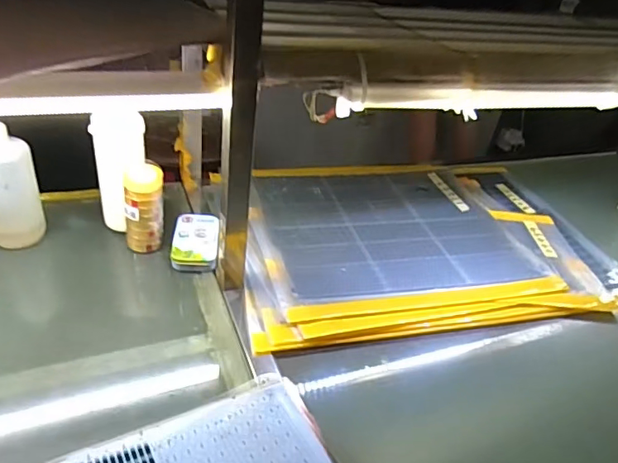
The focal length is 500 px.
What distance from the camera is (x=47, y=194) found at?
0.713m

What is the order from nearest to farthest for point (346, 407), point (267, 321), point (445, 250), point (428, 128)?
point (267, 321) < point (445, 250) < point (346, 407) < point (428, 128)

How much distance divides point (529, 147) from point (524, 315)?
162.7 cm

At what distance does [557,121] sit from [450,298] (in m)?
1.612

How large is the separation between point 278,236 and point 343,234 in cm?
10.8

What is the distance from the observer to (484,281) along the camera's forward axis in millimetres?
742

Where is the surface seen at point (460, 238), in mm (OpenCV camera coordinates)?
(249, 12, 832)

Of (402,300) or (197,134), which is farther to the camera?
(197,134)

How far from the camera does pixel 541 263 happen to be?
2.614 feet

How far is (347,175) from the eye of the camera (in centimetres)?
96.1

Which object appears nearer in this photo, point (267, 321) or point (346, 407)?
point (267, 321)

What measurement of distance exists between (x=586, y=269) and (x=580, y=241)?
8.5 centimetres

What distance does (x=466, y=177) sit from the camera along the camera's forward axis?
995 mm

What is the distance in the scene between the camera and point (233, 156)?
0.554 meters

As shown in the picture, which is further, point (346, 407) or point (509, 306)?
point (346, 407)

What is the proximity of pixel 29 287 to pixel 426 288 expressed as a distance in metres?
0.571

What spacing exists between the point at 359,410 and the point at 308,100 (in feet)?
1.979

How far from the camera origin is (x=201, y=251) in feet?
2.251

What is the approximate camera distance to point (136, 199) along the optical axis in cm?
65.5

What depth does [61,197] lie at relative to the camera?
28.54 inches

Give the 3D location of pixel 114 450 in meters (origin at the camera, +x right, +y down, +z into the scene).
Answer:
(-0.176, 0.198, 0.447)

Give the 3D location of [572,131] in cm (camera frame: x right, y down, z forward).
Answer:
(103.2, -39.0, 199.4)

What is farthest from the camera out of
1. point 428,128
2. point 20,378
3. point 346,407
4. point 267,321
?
point 428,128
